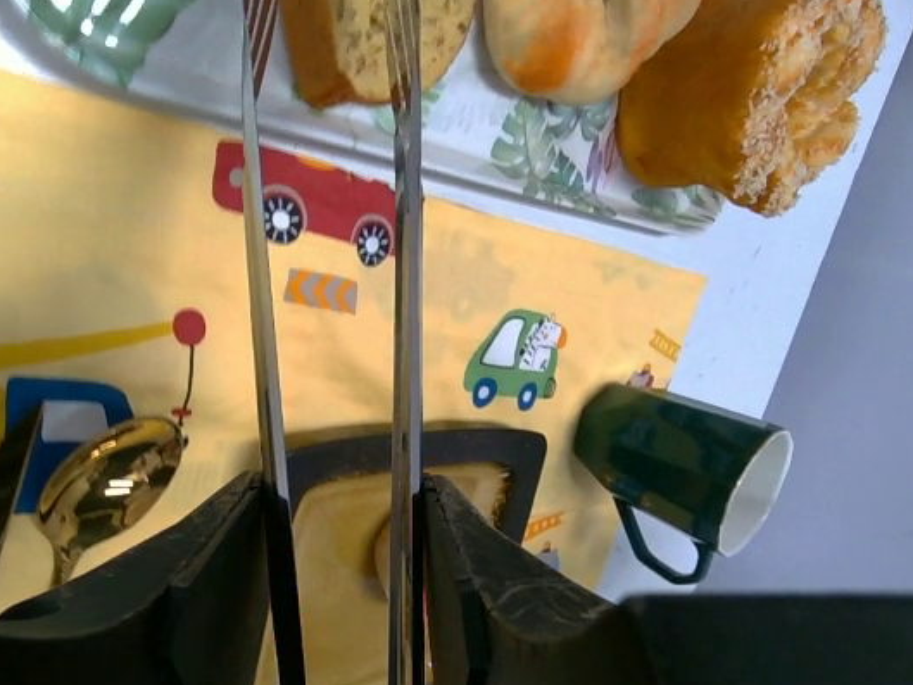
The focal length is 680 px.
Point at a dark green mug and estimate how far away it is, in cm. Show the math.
Location: (675, 465)
Edges: (577, 458), (765, 517)
Apparent size = √((765 - 577)² + (517 - 458)²) = 197 px
Physical size ≈ 12.1 cm
Depth = focal length × physical size / apparent size = 680 × 12.1 / 197 = 41.8 cm
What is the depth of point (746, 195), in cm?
34.7
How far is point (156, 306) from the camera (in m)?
0.24
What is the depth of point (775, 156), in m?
0.33
